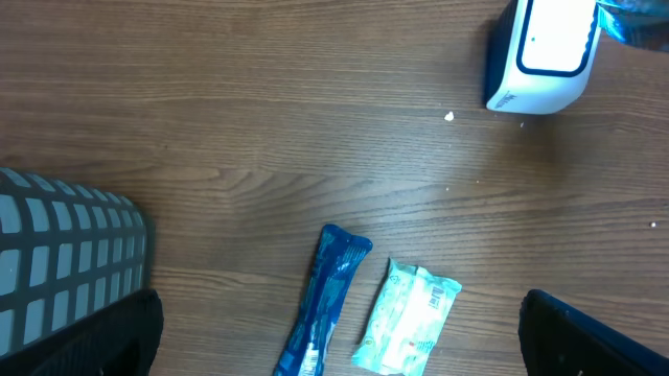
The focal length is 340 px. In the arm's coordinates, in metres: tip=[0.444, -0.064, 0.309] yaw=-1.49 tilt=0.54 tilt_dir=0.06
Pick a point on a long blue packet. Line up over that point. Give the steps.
Long blue packet: pixel (345, 249)
Going straight down, the gripper lands at: (331, 240)
Error right in the picture ≈ 0.015 m
Error up in the picture ≈ -0.008 m
Picture right, in the arm's axes = (cos(yaw), sin(yaw)) = (cos(-1.49), sin(-1.49)) = (0.081, -0.997)
Picture up, in the arm's axes = (-sin(yaw), cos(yaw)) = (0.997, 0.081)
Move = error right * picture right + error up * picture up = 0.015 * (0.081, -0.997) + (-0.008) * (0.997, 0.081) = (-0.007, -0.016) m
Target = tip + move = (0.444, -0.064) + (-0.007, -0.016) = (0.437, -0.080) m
Length of the move = sqrt((-0.007)^2 + (-0.016)^2) = 0.017 m
Lined up before the move (within 0.02 m)? 0.017 < 0.02, so yes
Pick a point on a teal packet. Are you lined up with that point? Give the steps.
Teal packet: pixel (416, 297)
Going straight down, the gripper lands at: (331, 240)
Error right in the picture ≈ 0.093 m
Error up in the picture ≈ -0.060 m
Picture right, in the arm's axes = (cos(yaw), sin(yaw)) = (cos(-1.49), sin(-1.49)) = (0.081, -0.997)
Picture up, in the arm's axes = (-sin(yaw), cos(yaw)) = (0.997, 0.081)
Move = error right * picture right + error up * picture up = 0.093 * (0.081, -0.997) + (-0.060) * (0.997, 0.081) = (-0.052, -0.098) m
Target = tip + move = (0.444, -0.064) + (-0.052, -0.098) = (0.392, -0.162) m
Length of the move = sqrt((-0.052)^2 + (-0.098)^2) = 0.111 m
Lined up (within 0.02 m)? 0.111 >= 0.02, so no
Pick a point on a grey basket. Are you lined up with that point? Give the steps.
Grey basket: pixel (75, 230)
Going straight down, the gripper lands at: (331, 240)
Error right in the picture ≈ -0.193 m
Error up in the picture ≈ 0.015 m
Picture right, in the arm's axes = (cos(yaw), sin(yaw)) = (cos(-1.49), sin(-1.49)) = (0.081, -0.997)
Picture up, in the arm's axes = (-sin(yaw), cos(yaw)) = (0.997, 0.081)
Move = error right * picture right + error up * picture up = -0.193 * (0.081, -0.997) + 0.015 * (0.997, 0.081) = (-0.001, 0.194) m
Target = tip + move = (0.444, -0.064) + (-0.001, 0.194) = (0.443, 0.130) m
Length of the move = sqrt((-0.001)^2 + 0.194^2) = 0.194 m
Lined up (within 0.02 m)? 0.194 >= 0.02, so no
